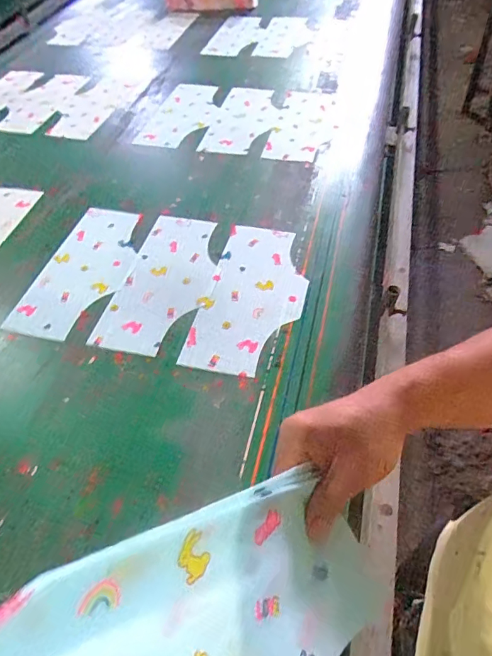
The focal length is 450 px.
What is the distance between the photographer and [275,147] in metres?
1.01

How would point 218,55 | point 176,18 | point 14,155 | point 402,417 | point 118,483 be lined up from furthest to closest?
1. point 176,18
2. point 218,55
3. point 14,155
4. point 118,483
5. point 402,417

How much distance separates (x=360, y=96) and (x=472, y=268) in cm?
121.4

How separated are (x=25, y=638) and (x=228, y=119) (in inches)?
43.58

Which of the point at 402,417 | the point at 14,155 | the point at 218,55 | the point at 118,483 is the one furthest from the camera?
the point at 218,55

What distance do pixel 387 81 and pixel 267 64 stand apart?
0.38 meters

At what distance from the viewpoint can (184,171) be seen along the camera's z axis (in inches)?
38.20

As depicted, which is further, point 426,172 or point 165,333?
point 426,172

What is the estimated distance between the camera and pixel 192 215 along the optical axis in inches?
34.00

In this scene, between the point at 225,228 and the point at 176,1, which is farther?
the point at 176,1

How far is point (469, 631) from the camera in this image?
0.31 meters

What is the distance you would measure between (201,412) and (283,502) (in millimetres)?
300

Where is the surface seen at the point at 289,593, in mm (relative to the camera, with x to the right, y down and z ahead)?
(29, 178, 300)

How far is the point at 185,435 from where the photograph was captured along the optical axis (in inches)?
23.36

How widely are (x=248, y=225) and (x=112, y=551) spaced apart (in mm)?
678

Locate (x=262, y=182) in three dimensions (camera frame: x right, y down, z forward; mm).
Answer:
(34, -301, 922)

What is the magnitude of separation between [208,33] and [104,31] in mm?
363

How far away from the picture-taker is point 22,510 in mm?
542

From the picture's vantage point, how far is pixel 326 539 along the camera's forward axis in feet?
1.13

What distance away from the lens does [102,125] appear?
3.713 ft

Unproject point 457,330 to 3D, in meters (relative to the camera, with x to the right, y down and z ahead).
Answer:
(0.957, 0.010, 2.017)

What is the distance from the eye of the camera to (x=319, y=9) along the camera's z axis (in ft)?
5.06

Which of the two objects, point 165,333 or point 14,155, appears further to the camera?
point 14,155
